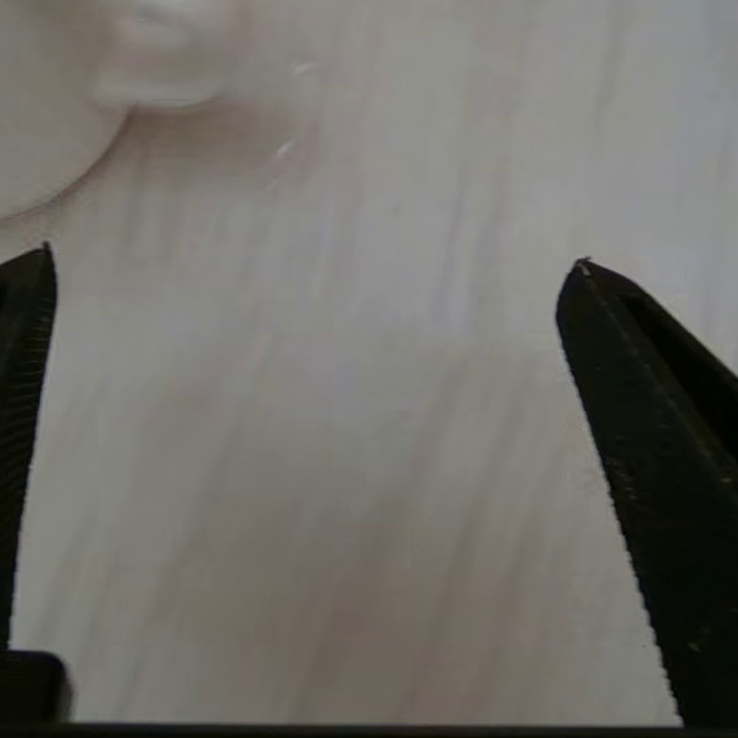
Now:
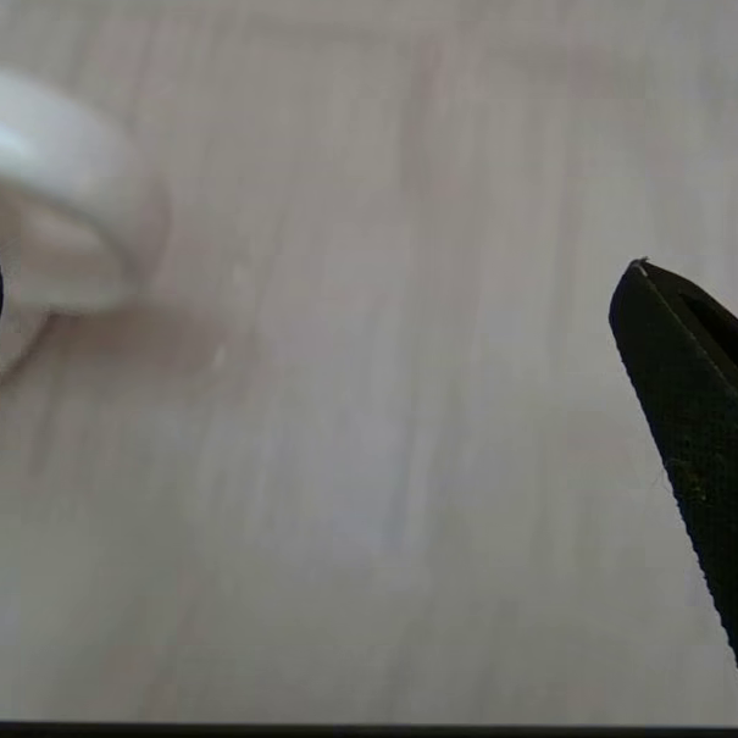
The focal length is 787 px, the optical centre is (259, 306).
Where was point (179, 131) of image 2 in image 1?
out of view
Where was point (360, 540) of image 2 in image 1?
[406, 309]
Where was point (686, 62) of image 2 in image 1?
out of view
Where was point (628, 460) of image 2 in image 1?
[644, 245]
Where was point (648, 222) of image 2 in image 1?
[692, 24]
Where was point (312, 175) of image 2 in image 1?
out of view
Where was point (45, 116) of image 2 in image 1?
out of view
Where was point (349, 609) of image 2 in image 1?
[394, 363]
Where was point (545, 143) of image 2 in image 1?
out of view
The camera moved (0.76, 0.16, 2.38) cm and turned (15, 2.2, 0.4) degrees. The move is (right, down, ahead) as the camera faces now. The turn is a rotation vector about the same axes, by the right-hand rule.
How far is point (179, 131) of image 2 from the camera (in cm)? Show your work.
In image 1: out of view, so can't triangulate
Estimated depth ~ 20.0 cm
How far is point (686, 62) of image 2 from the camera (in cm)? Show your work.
In image 1: out of view, so can't triangulate
Estimated depth ~ 19.0 cm
